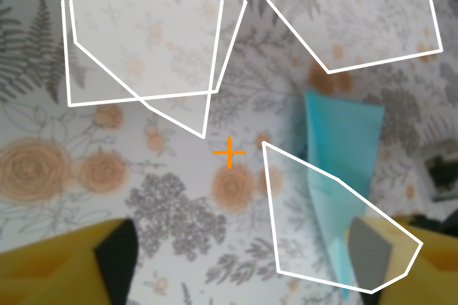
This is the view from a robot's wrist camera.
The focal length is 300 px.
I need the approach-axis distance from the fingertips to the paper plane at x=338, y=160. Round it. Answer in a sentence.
To be level with the paper plane at x=338, y=160, the gripper must still advance 7 inches.
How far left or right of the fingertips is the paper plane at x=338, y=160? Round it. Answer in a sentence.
Centering the tool tip on the paper plane at x=338, y=160 calls for a sideways translation of 4 inches to the right.
